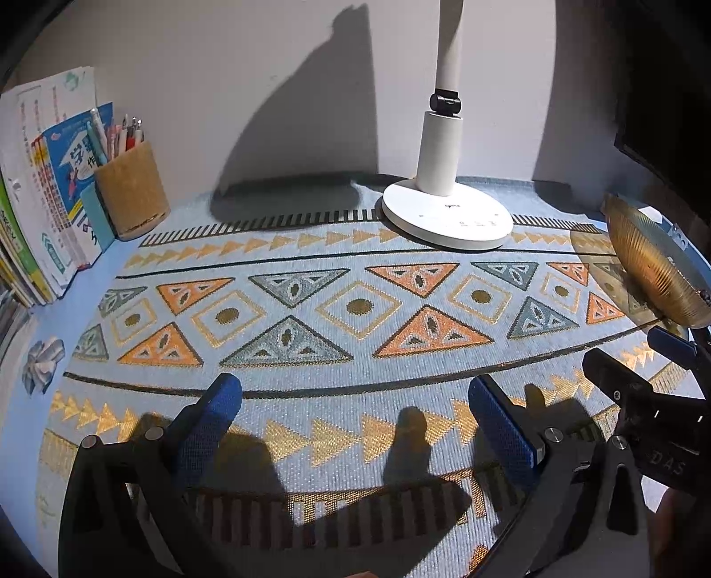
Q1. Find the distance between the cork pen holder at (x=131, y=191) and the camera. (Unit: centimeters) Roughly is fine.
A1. 25 cm

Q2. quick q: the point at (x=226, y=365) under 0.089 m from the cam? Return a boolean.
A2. false

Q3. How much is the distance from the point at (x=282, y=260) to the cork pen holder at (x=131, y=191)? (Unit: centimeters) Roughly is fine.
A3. 25 cm

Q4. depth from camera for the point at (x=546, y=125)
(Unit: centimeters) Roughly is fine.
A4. 29 cm

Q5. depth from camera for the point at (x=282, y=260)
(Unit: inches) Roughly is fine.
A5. 9 in

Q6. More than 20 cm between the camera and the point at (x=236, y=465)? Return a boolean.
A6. false

